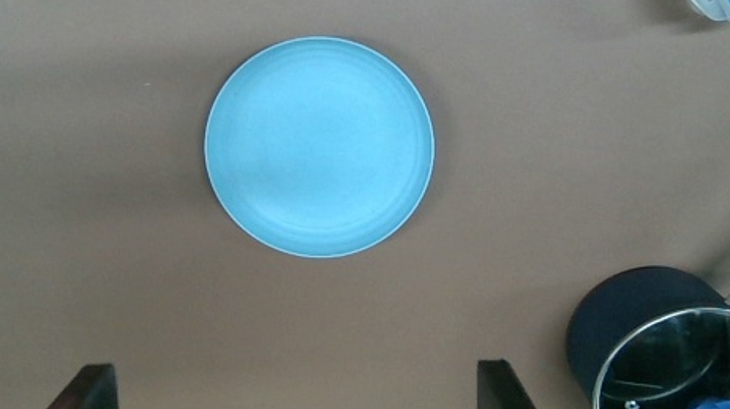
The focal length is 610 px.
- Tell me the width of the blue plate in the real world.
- approximately 20.2 centimetres
